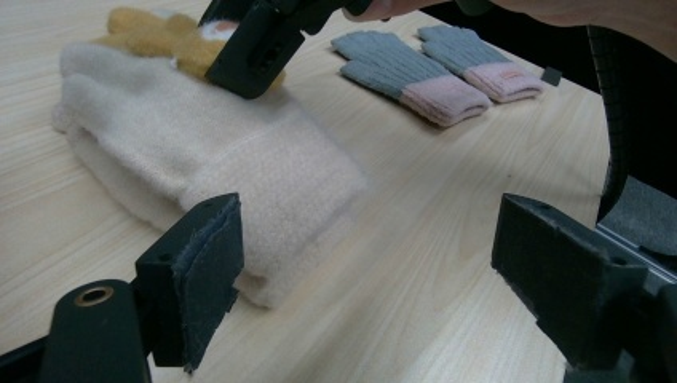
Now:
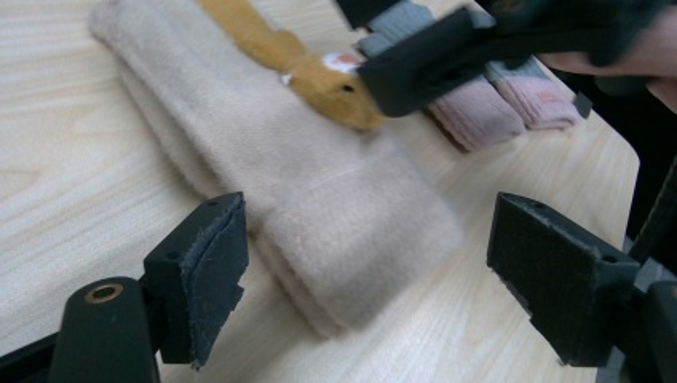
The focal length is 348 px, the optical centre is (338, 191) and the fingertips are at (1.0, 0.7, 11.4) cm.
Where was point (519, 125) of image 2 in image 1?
[483, 99]
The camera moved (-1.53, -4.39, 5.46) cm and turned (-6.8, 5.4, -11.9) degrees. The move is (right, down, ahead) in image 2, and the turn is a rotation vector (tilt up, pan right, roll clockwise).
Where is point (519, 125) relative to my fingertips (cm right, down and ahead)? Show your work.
Same point in image 1: (483, 99)
Lens distortion: small
With the camera's turn undone = (483, 99) rotated by (6.8, -5.4, 11.9) degrees = (470, 87)
Shift in x = 470 - 519 = -49 px
Pixels from centre = 470 - 338 = 132 px
Depth = (focal length · move right - pixels from centre · move ahead) / shift = (348 · (-1.53) - 132 · 5.46) / (-49) = (-532.44 - 720.72) / (-49) = -1253.16 / (-49) = 25.6 cm
Right of the camera ≈ 13.5 cm
Down from the camera ≈ -4.9 cm
Offset = (right, down, depth) - fingertips = (13.5, -4.9, 25.6) - (1.0, 0.7, 11.4) = (12.5, -5.6, 14.2) cm
Between the fingers? no
